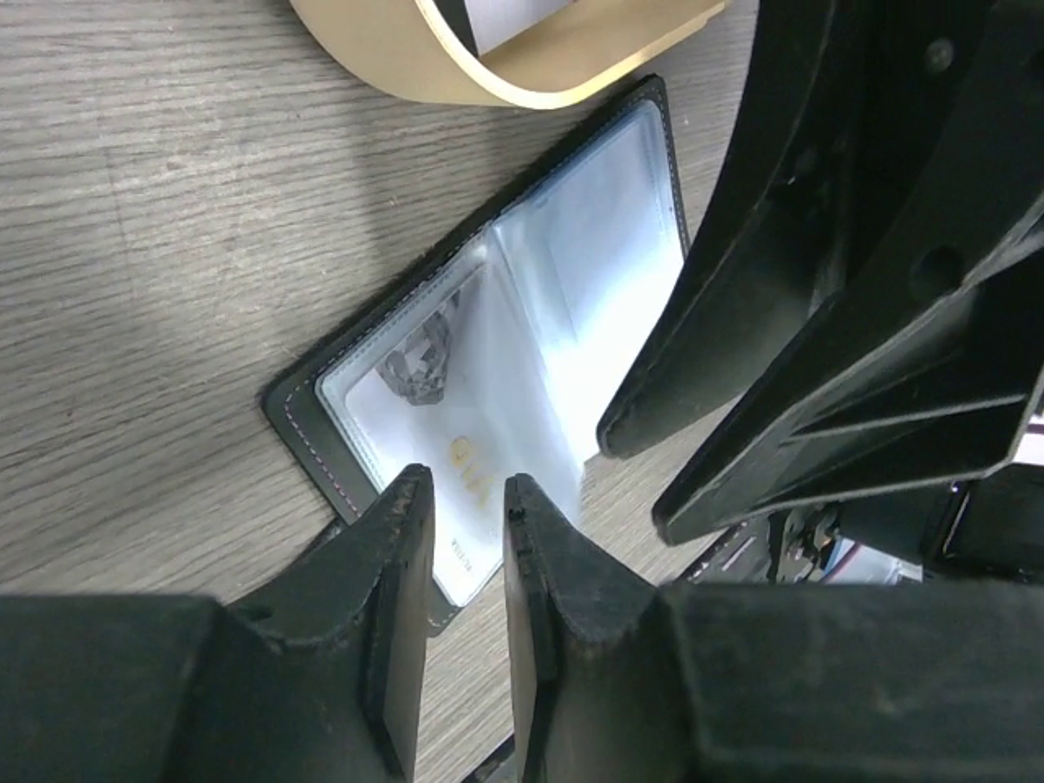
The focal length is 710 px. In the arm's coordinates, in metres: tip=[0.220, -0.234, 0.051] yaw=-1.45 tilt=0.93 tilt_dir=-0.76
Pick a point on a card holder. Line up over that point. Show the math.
Card holder: at (464, 379)
Going straight down, the gripper lands at: (374, 441)
Error right in the picture ≈ 0.029 m
Error up in the picture ≈ 0.009 m
Picture right, in the arm's axes = (cos(yaw), sin(yaw)) = (cos(-1.45), sin(-1.45)) = (0.121, -0.993)
Picture up, in the arm's axes = (-sin(yaw), cos(yaw)) = (0.993, 0.121)
Move = error right * picture right + error up * picture up = 0.029 * (0.121, -0.993) + 0.009 * (0.993, 0.121) = (0.012, -0.028) m
Goal = tip + move = (0.220, -0.234) + (0.012, -0.028) = (0.232, -0.262) m
Length of the move = sqrt(0.012^2 + (-0.028)^2) = 0.030 m
Lined up already (within 0.02 m)? 0.030 >= 0.02, so no
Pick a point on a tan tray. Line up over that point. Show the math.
Tan tray: at (392, 41)
Going straight down, the gripper lands at: (374, 441)
Error right in the picture ≈ -0.012 m, ignoring height (the point only appears right of the landing spot because of the viewpoint)
Error up in the picture ≈ 0.083 m
Picture right, in the arm's axes = (cos(yaw), sin(yaw)) = (cos(-1.45), sin(-1.45)) = (0.121, -0.993)
Picture up, in the arm's axes = (-sin(yaw), cos(yaw)) = (0.993, 0.121)
Move = error right * picture right + error up * picture up = -0.012 * (0.121, -0.993) + 0.083 * (0.993, 0.121) = (0.081, 0.022) m
Goal = tip + move = (0.220, -0.234) + (0.081, 0.022) = (0.301, -0.212) m
Length of the move = sqrt(0.081^2 + 0.022^2) = 0.084 m
Lined up already (within 0.02 m)? 0.084 >= 0.02, so no
